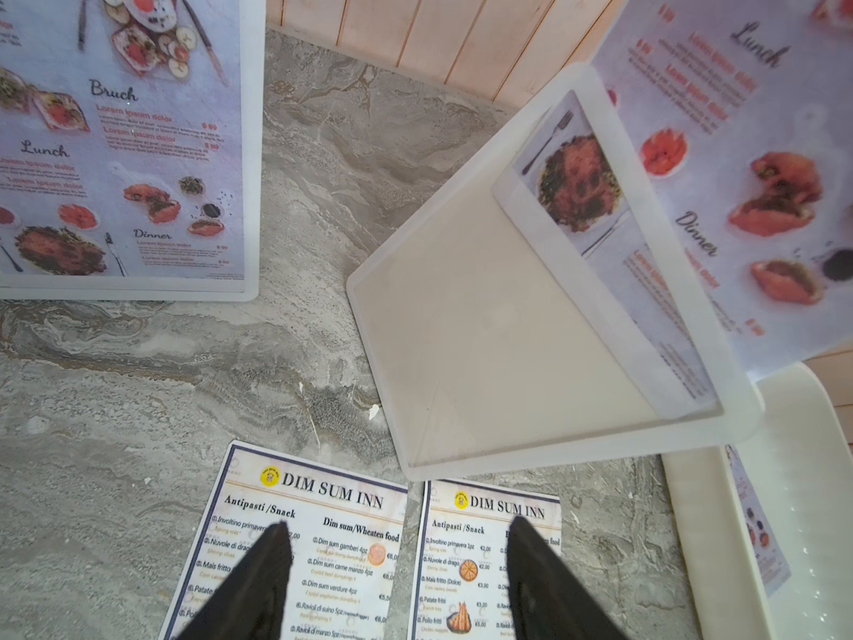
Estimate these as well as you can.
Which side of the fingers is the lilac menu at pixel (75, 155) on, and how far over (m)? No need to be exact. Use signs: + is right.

-0.15

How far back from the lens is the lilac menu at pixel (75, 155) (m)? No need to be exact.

0.17

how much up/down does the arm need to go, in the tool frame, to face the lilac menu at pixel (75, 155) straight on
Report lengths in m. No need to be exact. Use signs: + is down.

-0.08

